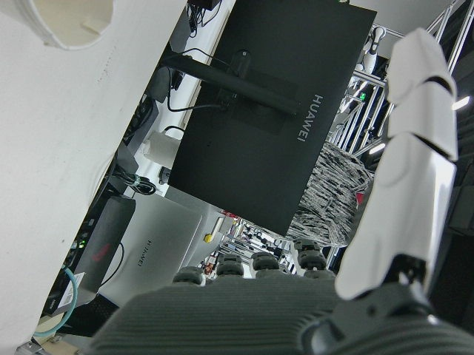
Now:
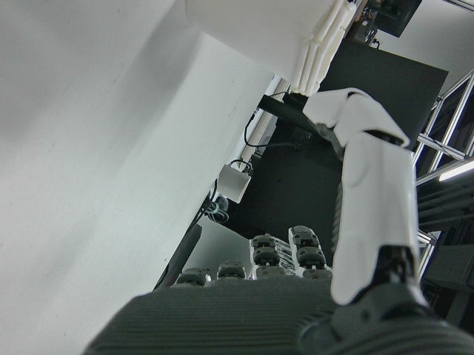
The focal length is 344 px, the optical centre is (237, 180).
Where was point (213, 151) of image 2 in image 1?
[90, 119]
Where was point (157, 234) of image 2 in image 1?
[25, 215]
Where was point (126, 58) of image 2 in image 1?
out of view
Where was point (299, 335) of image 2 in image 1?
on the gripper
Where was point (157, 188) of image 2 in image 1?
out of view
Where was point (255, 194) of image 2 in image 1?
[185, 160]
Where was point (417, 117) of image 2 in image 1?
[345, 66]
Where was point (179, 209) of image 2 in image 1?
[56, 186]
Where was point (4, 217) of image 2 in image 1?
out of view
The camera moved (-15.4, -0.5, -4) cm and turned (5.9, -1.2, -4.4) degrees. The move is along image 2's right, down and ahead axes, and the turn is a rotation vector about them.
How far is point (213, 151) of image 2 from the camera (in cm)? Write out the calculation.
Match in image 1: (90, 119)
Lens distortion: small
Corrected for the turn = (90, 119) rotated by (-5.9, 1.2, 4.4) degrees = (104, 145)
Parallax in x = 104 - 213 = -109 px
Pixels from centre = 104 - 237 = -133 px
Depth = (focal length · move right - pixels from centre · move ahead) / parallax = (344 · (-15.4) - (-133) · (-4)) / (-109) = (-5297.6 - 532) / (-109) = -5829.6 / (-109) = 53.5 cm
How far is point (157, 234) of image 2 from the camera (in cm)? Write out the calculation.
Match in image 1: (25, 215)
Lens distortion: small
Corrected for the turn = (25, 215) rotated by (-5.9, 1.2, 4.4) degrees = (29, 234)
Parallax in x = 29 - 157 = -128 px
Pixels from centre = 29 - 237 = -208 px
Depth = (focal length · move right - pixels from centre · move ahead) / parallax = (344 · (-15.4) - (-208) · (-4)) / (-128) = (-5297.6 - 832) / (-128) = -6129.6 / (-128) = 47.9 cm
